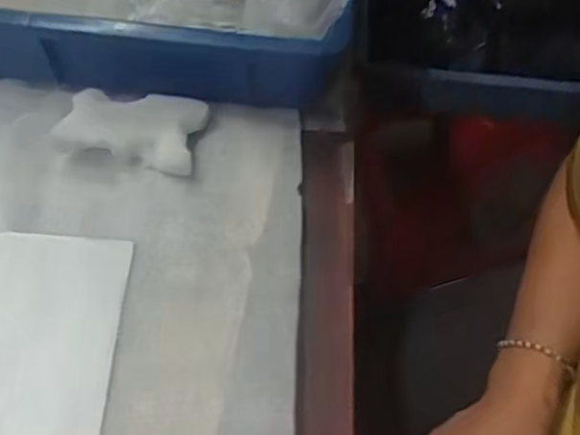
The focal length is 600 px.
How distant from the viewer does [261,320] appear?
1.240ft

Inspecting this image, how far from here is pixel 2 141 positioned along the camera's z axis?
442mm

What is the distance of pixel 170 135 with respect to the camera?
0.429 metres

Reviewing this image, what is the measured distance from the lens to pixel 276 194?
1.374 ft

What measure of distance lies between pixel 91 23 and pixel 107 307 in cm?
18.6

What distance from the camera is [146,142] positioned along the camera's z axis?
0.426 metres

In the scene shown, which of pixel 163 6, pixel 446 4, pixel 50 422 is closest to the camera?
pixel 50 422

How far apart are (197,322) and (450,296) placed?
0.247 m

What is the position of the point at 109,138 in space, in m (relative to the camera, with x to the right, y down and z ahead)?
(-0.127, -0.056, 0.423)

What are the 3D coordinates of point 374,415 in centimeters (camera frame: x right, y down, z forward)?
(7.3, 17.1, 51.9)

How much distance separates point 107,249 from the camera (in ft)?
1.310

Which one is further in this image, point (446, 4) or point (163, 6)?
point (446, 4)

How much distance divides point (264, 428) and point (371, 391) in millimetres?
202

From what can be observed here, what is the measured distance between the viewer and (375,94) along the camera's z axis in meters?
0.686

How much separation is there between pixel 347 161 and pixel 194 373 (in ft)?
0.616

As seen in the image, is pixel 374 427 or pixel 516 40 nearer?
pixel 374 427

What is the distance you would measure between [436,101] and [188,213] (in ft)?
1.395

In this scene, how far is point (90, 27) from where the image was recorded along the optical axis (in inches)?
15.72

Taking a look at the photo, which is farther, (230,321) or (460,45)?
(460,45)

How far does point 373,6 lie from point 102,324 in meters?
0.538

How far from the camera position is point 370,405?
0.519 m

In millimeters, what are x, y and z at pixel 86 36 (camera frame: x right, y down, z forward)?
(-138, -123, 406)

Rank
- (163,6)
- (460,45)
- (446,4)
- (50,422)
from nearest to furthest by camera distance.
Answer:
(50,422)
(163,6)
(460,45)
(446,4)
